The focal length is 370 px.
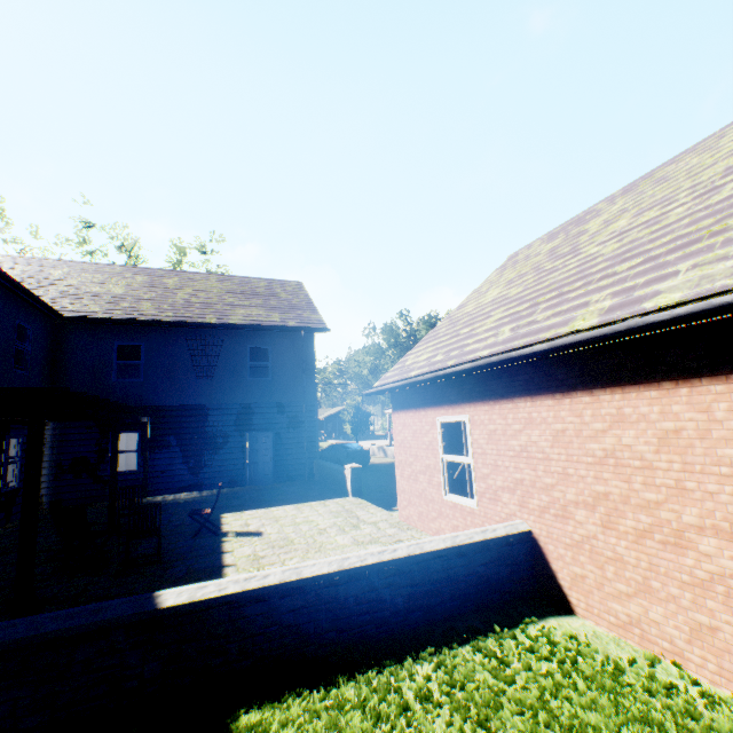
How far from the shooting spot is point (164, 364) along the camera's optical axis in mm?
15039

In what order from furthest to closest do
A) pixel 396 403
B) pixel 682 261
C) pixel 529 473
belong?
pixel 396 403, pixel 529 473, pixel 682 261

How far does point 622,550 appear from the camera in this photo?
4023 mm

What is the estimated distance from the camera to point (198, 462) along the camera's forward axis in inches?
588

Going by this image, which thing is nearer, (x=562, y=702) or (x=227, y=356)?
(x=562, y=702)

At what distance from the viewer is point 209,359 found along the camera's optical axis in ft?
51.5

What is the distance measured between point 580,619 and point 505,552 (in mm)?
1028

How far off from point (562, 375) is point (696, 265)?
68.1 inches

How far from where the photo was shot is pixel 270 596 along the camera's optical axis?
12.6 ft

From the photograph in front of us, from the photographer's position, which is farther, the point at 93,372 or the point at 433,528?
the point at 93,372

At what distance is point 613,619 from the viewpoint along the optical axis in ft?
13.5

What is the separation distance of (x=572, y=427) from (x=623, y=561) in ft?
4.95

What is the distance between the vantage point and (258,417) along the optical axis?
16.1 m

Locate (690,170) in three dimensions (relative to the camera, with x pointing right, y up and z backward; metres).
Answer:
(5.72, 3.48, -6.48)

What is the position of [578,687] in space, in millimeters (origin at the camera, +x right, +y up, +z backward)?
(1874, -2833, -3232)

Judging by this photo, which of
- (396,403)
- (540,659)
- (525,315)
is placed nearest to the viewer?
(540,659)

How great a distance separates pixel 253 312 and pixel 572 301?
49.5 ft

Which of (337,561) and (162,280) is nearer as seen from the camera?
(337,561)

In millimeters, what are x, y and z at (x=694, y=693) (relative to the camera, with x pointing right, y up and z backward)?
(2821, -2811, -3150)

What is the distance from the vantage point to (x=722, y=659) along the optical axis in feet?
10.6

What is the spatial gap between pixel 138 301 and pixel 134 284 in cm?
226

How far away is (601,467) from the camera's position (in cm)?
424

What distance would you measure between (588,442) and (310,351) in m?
14.2
